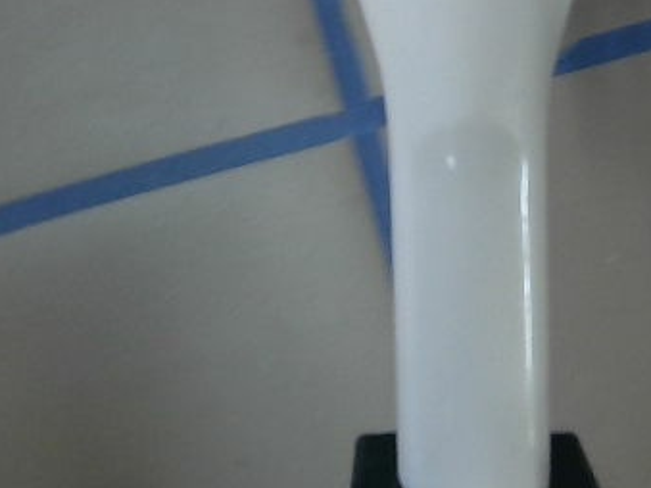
From the viewpoint of this shot, is point (237,104) under 16 inches away? Reply YES or NO.
YES.
From the viewpoint of this shot, is point (66,127) under 6.9 inches away? Reply YES or NO.
NO.
From the viewpoint of this shot, is point (22,127) under 6 inches away? Reply YES or NO.
NO.
From the viewpoint of this shot, is point (2,47) under 5 inches away? Reply YES or NO.
NO.
